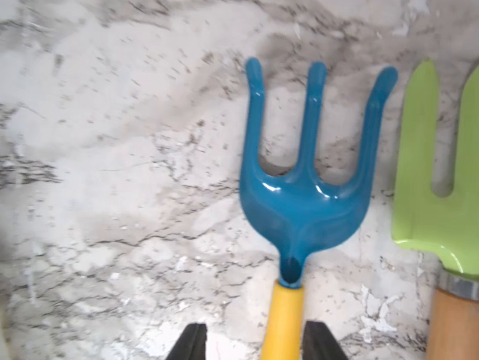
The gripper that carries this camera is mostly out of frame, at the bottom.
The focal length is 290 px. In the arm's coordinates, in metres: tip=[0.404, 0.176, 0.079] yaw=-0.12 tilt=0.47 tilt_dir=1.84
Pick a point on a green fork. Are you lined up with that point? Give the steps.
Green fork: pixel (474, 208)
Where the gripper would land: (271, 267)
Gap right in the image ≈ 0.098 m
Gap up in the image ≈ 0.038 m
Image right, in the arm's axes = (cos(yaw), sin(yaw)) = (cos(-0.12), sin(-0.12)) = (0.993, -0.120)
Image up, in the arm's axes = (-sin(yaw), cos(yaw)) = (0.120, 0.993)
Move = gap right × image right + gap up × image up = 0.098 × (0.993, -0.120) + 0.038 × (0.120, 0.993) = (0.102, 0.026) m
New position = tip + move = (0.404, 0.176) + (0.102, 0.026) = (0.506, 0.202) m
Length of the move = √(0.102² + 0.026²) = 0.105 m
Lined up (within 0.02 m)? 0.105 ≥ 0.02, so no
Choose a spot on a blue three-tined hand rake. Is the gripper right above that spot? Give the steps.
Blue three-tined hand rake: pixel (306, 198)
Where the gripper would land: (271, 267)
Gap right in the image ≈ 0.019 m
Gap up in the image ≈ 0.040 m
Image right, in the arm's axes = (cos(yaw), sin(yaw)) = (cos(-0.12), sin(-0.12)) = (0.993, -0.120)
Image up, in the arm's axes = (-sin(yaw), cos(yaw)) = (0.120, 0.993)
Move = gap right × image right + gap up × image up = 0.019 × (0.993, -0.120) + 0.040 × (0.120, 0.993) = (0.024, 0.037) m
New position = tip + move = (0.404, 0.176) + (0.024, 0.037) = (0.428, 0.213) m
Length of the move = √(0.024² + 0.037²) = 0.044 m
Lined up (within 0.02 m)? 0.044 ≥ 0.02, so no
